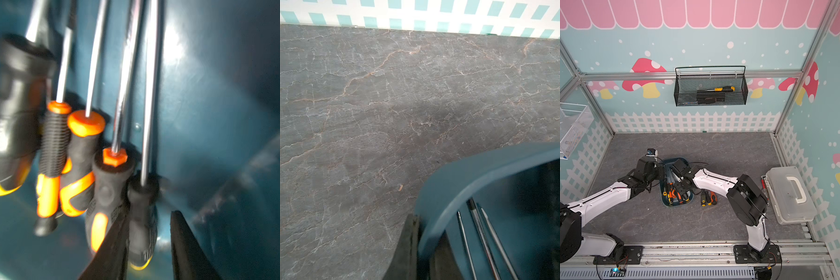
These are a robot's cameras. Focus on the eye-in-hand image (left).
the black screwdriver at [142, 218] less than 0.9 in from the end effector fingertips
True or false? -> true
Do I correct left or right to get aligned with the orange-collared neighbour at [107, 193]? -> left
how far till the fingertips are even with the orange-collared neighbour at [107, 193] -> 0.008 m
